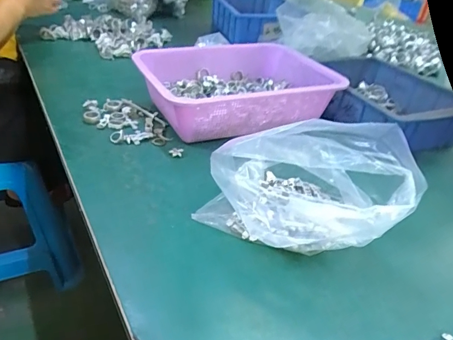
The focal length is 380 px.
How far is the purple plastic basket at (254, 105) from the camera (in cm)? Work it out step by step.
Opposite edges: (150, 96), (348, 82)
Actual size ≈ 33.2 cm
Size in the image = √((348 − 150)² + (96 − 82)²) = 198 px
Depth = focal length × actual size ÷ size in the image = 380 × 33.2 ÷ 198 = 63.7 cm
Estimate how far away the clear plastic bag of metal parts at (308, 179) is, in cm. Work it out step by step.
Opposite edges: (210, 174), (427, 183)
Actual size ≈ 22.4 cm
Size in the image = √((427 − 210)² + (183 − 174)²) = 217 px
Depth = focal length × actual size ÷ size in the image = 380 × 22.4 ÷ 217 = 39.2 cm
